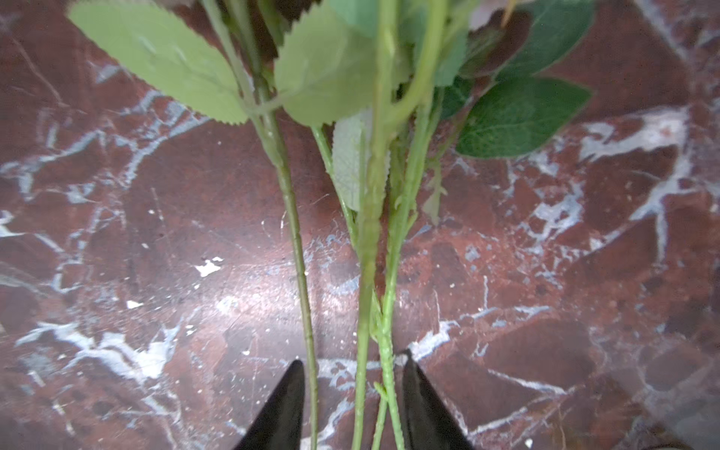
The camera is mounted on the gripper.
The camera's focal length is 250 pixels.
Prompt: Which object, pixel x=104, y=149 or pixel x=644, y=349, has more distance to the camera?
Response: pixel x=644, y=349

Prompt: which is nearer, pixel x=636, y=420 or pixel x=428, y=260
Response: pixel x=428, y=260

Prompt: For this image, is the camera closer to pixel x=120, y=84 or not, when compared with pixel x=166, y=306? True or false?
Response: True.

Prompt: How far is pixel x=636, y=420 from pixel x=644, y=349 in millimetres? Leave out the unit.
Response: 59

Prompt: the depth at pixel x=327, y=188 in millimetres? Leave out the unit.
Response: 127

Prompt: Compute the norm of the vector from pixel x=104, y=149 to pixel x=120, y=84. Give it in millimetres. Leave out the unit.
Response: 30

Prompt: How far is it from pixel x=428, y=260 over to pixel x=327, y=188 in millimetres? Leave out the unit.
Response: 67

